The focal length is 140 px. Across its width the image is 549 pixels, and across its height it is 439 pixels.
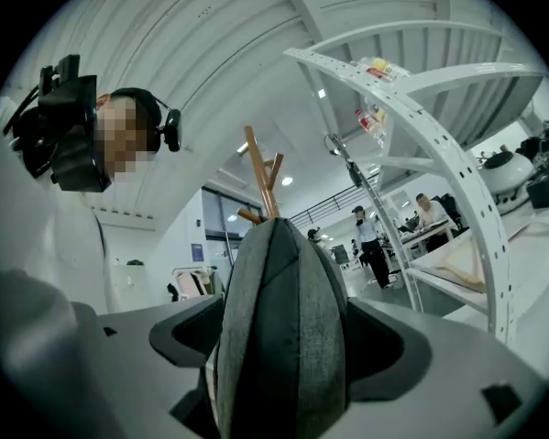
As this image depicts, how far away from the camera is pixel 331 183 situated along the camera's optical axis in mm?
5537

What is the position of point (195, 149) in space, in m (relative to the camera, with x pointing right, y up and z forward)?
(-0.939, 0.833, 1.451)

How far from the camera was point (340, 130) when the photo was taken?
727 millimetres

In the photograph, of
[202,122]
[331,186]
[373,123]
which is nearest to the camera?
[373,123]

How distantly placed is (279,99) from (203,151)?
1023 millimetres

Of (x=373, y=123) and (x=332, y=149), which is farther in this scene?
(x=332, y=149)

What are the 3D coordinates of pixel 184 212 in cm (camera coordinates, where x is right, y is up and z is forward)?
(-213.3, 19.2, 299.9)

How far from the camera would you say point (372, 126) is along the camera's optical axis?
0.390m

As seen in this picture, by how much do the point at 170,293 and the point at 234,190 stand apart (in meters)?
3.981

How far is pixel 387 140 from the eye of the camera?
1.010 feet

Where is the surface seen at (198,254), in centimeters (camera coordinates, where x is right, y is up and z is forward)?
(-165.8, -73.9, 276.1)

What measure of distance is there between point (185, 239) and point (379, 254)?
12.849ft

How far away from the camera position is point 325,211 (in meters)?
5.620

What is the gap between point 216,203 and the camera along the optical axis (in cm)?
459.7

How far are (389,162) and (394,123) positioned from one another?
107 millimetres

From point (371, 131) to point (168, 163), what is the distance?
2047 millimetres

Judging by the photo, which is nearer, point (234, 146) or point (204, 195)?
point (234, 146)

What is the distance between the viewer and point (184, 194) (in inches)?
72.02

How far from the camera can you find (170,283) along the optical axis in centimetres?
184.5

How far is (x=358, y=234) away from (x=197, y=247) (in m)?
3.381

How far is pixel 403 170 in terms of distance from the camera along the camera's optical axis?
0.506 metres

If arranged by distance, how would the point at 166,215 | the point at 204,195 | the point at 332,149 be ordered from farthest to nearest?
the point at 204,195
the point at 166,215
the point at 332,149

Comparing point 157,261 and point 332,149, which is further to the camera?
point 157,261
